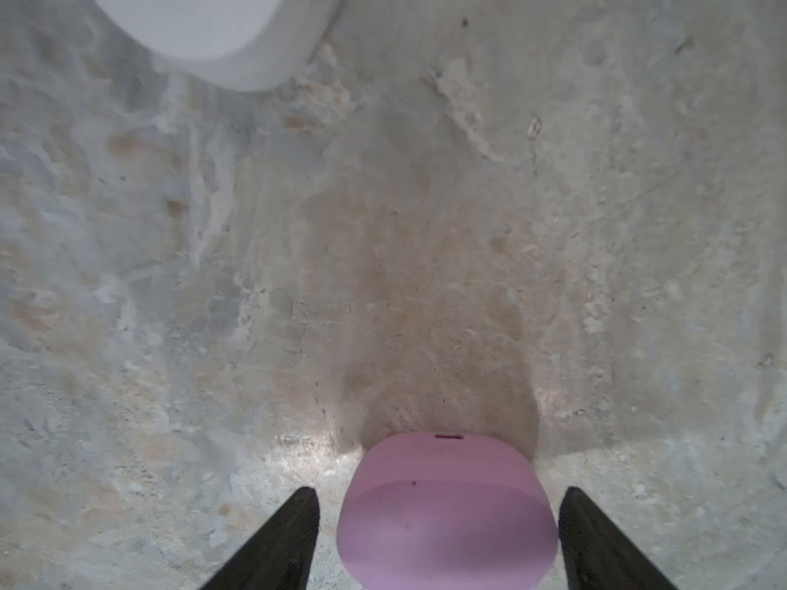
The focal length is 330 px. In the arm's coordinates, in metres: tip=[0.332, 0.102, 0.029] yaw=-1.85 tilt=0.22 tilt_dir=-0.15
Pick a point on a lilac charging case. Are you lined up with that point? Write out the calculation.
Lilac charging case: pixel (447, 519)
Spot straight below the gripper: (428, 508)
Error right in the picture ≈ 0.005 m
Error up in the picture ≈ 0.007 m, ignoring height (the point only appears below the landing spot because of the viewpoint)
Picture right, in the arm's axes = (cos(yaw), sin(yaw)) = (cos(-1.85), sin(-1.85)) = (-0.276, -0.961)
Picture up, in the arm's axes = (-sin(yaw), cos(yaw)) = (0.961, -0.276)
Move = error right * picture right + error up * picture up = 0.005 * (-0.276, -0.961) + 0.007 * (0.961, -0.276) = (0.005, -0.007) m
Target = tip + move = (0.332, 0.102) + (0.005, -0.007) = (0.337, 0.095) m
Length of the move = sqrt(0.005^2 + (-0.007)^2) = 0.009 m
Lined up (within 0.02 m)? 0.009 < 0.02, so yes
